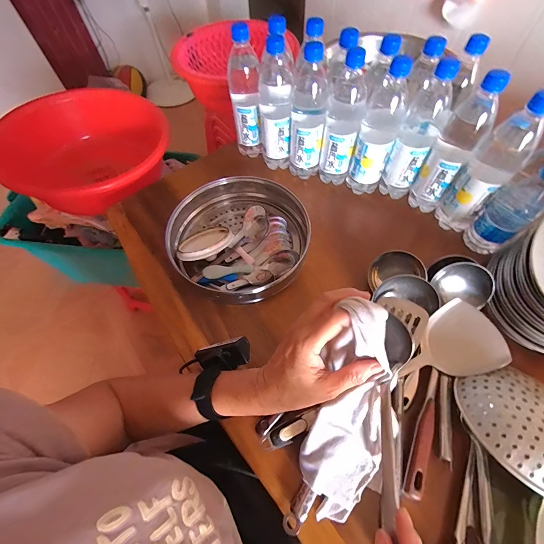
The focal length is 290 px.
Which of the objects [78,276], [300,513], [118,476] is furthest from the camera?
[78,276]

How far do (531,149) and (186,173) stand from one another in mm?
622

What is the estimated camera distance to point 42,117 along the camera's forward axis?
2.466 feet

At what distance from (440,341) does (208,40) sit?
3.250 ft

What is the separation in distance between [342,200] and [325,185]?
1.98 inches

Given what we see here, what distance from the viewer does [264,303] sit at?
1.613 feet

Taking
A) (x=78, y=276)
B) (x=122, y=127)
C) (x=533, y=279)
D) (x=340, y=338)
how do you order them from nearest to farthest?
(x=340, y=338) → (x=533, y=279) → (x=122, y=127) → (x=78, y=276)

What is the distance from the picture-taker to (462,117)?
438mm

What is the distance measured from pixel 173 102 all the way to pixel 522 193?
249.3 centimetres

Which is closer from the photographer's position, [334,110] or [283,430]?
[283,430]

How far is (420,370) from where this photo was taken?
41.3 cm

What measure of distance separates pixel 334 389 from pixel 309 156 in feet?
1.506

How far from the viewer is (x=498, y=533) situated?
0.359 m

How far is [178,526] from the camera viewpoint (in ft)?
0.742

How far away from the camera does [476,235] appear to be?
53.0 cm

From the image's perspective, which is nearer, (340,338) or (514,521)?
(340,338)

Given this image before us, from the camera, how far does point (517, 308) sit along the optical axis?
434 mm

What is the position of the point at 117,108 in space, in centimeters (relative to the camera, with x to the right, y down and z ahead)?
(-45.8, -48.7, 84.7)

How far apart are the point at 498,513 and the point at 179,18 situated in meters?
3.043

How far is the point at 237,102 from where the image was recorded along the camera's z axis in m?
0.597

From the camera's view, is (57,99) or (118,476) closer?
(118,476)

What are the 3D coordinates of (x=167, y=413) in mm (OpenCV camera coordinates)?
(-123, 166, 336)

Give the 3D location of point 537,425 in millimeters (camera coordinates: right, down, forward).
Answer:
(299, 173, 321)
